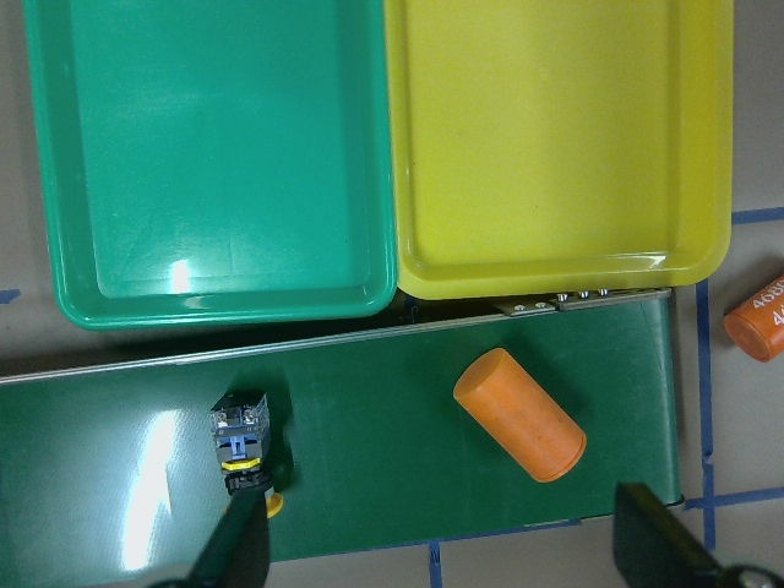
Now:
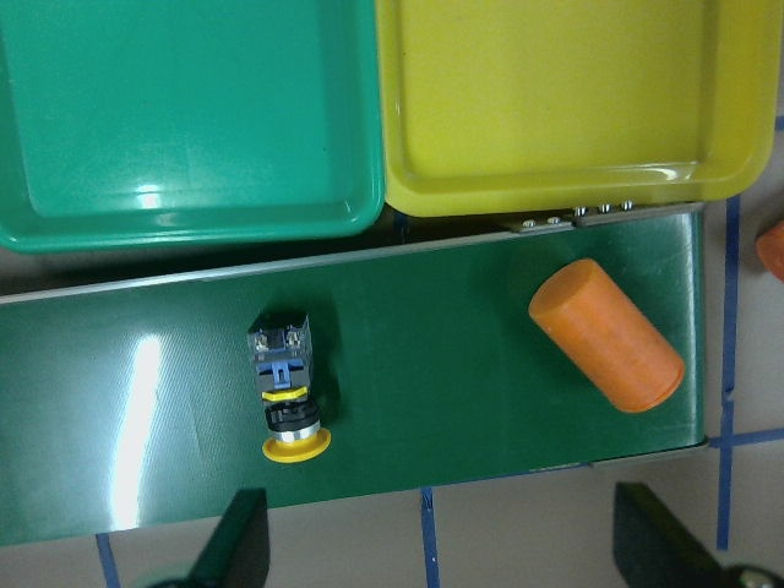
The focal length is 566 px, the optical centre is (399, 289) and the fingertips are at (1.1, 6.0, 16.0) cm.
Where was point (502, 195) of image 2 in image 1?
[497, 281]
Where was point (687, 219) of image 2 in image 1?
[656, 303]
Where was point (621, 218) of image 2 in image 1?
[597, 304]
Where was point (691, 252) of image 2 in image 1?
[661, 331]
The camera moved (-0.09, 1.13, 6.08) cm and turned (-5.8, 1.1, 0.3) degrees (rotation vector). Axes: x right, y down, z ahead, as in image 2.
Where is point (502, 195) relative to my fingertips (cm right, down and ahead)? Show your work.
Same point in image 1: (497, 281)
Lens distortion: small
Corrected for the turn = (497, 281) rotated by (5.8, -1.1, -0.3) degrees = (486, 223)
Disparity in y = 223 - 195 = 28 px
Pixels from centre = 223 - 289 = -66 px
Depth = (focal length * move down - pixels from centre * move ahead) / disparity = (566 * 1.13 - (-66) * 6.08) / 28 = (639.58 - (-401.28)) / 28 = 1040.86 / 28 = 37.2 cm
Right of the camera = (x - centre x) * depth / focal length = (502 - 399) * 37.2 / 566 = 6.8 cm
Down from the camera = (y - centre y) * depth / focal length = (195 - 289) * 37.2 / 566 = -6.2 cm
Offset = (right, down, depth) - fingertips = (6.8, -6.2, 37.2) - (1.1, 6.0, 16.0) = (5.7, -12.2, 21.2) cm
Would the fingertips close on that exact spot? no
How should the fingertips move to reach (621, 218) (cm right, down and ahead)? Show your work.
Same point in image 1: (597, 304)
Lens distortion: small
Corrected for the turn = (597, 304) rotated by (5.8, -1.1, -0.3) degrees = (585, 246)
Disparity in x = 585 - 621 = -36 px
Pixels from centre = 585 - 399 = 186 px
Depth = (focal length * move right - pixels from centre * move ahead) / disparity = (566 * (-0.09) - 186 * 6.08) / (-36) = (-50.94 - 1130.88) / (-36) = -1181.82 / (-36) = 32.8 cm
Right of the camera = (x - centre x) * depth / focal length = (621 - 399) * 32.8 / 566 = 12.9 cm
Down from the camera = (y - centre y) * depth / focal length = (218 - 289) * 32.8 / 566 = -4.1 cm
Offset = (right, down, depth) - fingertips = (12.9, -4.1, 32.8) - (1.1, 6.0, 16.0) = (11.8, -10.1, 16.8) cm
Would the fingertips close on that exact spot? no
